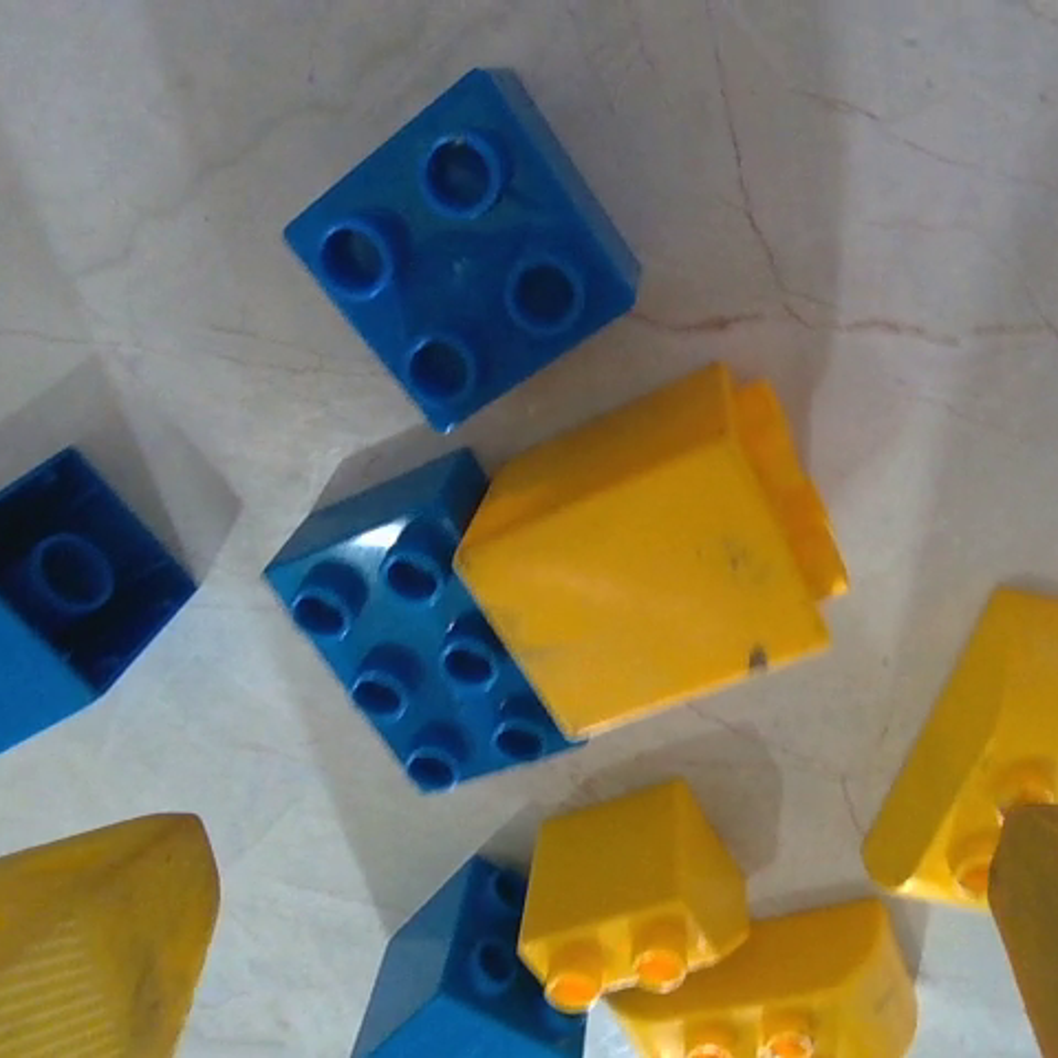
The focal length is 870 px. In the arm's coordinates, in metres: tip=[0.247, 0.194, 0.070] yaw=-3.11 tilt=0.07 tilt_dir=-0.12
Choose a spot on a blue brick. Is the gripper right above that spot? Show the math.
Blue brick: pixel (463, 247)
Spot straight below the gripper: (615, 709)
Offset right in the picture ≈ -0.018 m
Offset up in the picture ≈ 0.058 m
Picture right, in the arm's axes = (cos(yaw), sin(yaw)) = (cos(-3.11), sin(-3.11)) = (-1.000, -0.032)
Picture up, in the arm's axes = (-sin(yaw), cos(yaw)) = (0.032, -1.000)
Move = offset right × picture right + offset up × picture up = -0.018 × (-1.000, -0.032) + 0.058 × (0.032, -1.000) = (0.020, -0.057) m
New position = tip + move = (0.247, 0.194) + (0.020, -0.057) = (0.267, 0.137) m
Length of the move = √(0.020² + (-0.057)²) = 0.060 m
Lined up (within 0.02 m)? 0.060 ≥ 0.02, so no
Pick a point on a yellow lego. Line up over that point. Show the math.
Yellow lego: pixel (651, 560)
Spot straight below the gripper: (615, 709)
Offset right in the picture ≈ 0.005 m
Offset up in the picture ≈ 0.023 m
Picture right, in the arm's axes = (cos(yaw), sin(yaw)) = (cos(-3.11), sin(-3.11)) = (-1.000, -0.032)
Picture up, in the arm's axes = (-sin(yaw), cos(yaw)) = (0.032, -1.000)
Move = offset right × picture right + offset up × picture up = 0.005 × (-1.000, -0.032) + 0.023 × (0.032, -1.000) = (-0.004, -0.023) m
New position = tip + move = (0.247, 0.194) + (-0.004, -0.023) = (0.243, 0.171) m
Length of the move = √((-0.004)² + (-0.023)²) = 0.023 m
Lined up before the move (within 0.02 m)? 0.023 ≥ 0.02, so no
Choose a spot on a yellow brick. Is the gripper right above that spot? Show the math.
Yellow brick: pixel (635, 898)
Spot straight below the gripper: (615, 709)
Offset right in the picture ≈ 0.003 m
Offset up in the picture ≈ -0.047 m
Picture right, in the arm's axes = (cos(yaw), sin(yaw)) = (cos(-3.11), sin(-3.11)) = (-1.000, -0.032)
Picture up, in the arm's axes = (-sin(yaw), cos(yaw)) = (0.032, -1.000)
Move = offset right × picture right + offset up × picture up = 0.003 × (-1.000, -0.032) + (-0.047) × (0.032, -1.000) = (-0.005, 0.047) m
New position = tip + move = (0.247, 0.194) + (-0.005, 0.047) = (0.242, 0.241) m
Length of the move = √((-0.005)² + 0.047²) = 0.047 m
Lined up (within 0.02 m)? 0.047 ≥ 0.02, so no
